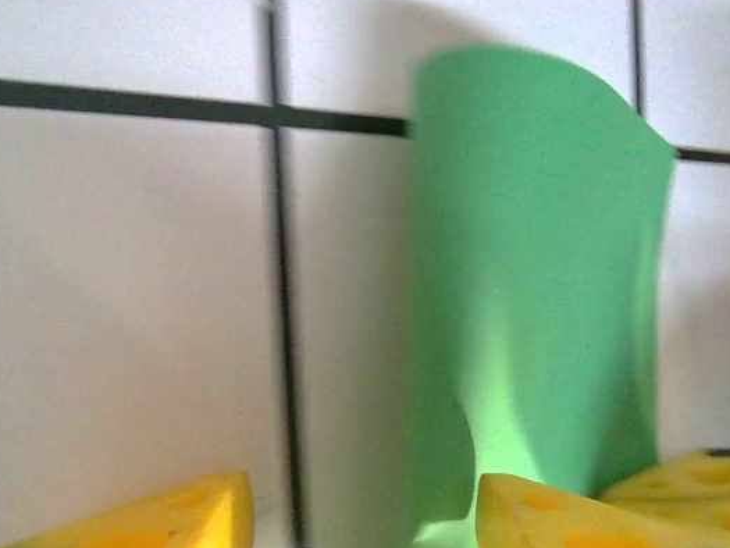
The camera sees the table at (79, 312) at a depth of 8.4 centimeters.
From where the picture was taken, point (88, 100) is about 8.6 centimeters away.
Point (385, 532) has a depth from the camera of 10.9 centimeters.
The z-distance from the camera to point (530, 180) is 11.8 centimeters.
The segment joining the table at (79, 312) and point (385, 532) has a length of 7.1 centimeters.
